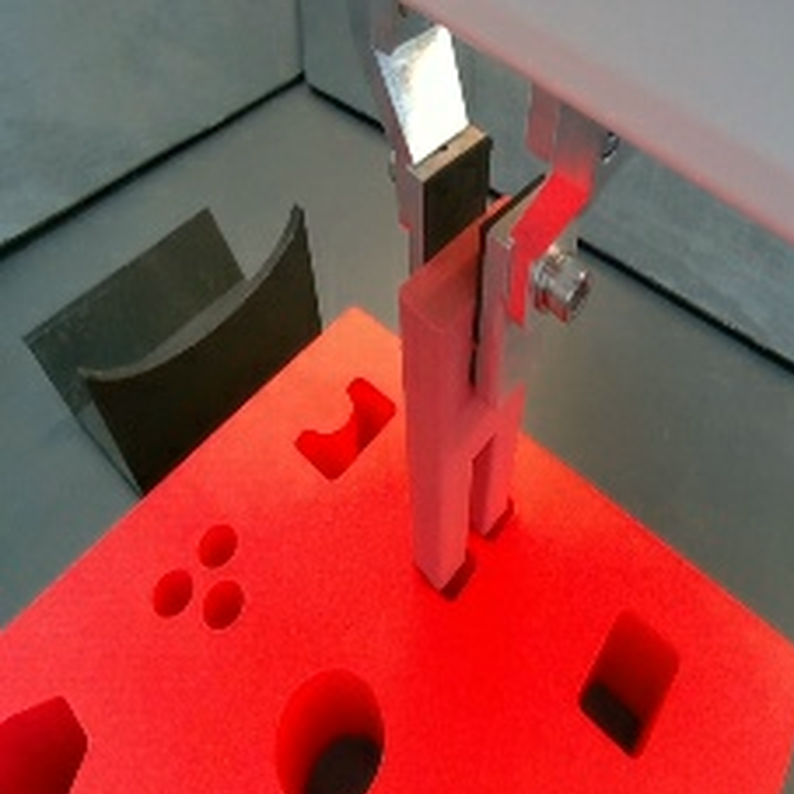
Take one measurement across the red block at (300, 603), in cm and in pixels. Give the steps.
Actual size ≈ 25.5 cm
Edge pixels: (36, 603), (736, 603)
Size in the image = 736 - 36 = 700 px
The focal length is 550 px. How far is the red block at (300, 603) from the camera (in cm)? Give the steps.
Distance from the camera = focal length · actual size / size in the image = 550 · 25.5 / 700 = 20.0 cm
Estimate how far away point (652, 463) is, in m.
0.29
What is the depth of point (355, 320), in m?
0.27
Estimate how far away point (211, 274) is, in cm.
34.9
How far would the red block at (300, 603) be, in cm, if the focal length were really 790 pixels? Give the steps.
Distance from the camera = focal length · actual size / size in the image = 790 · 25.5 / 700 = 28.8 cm
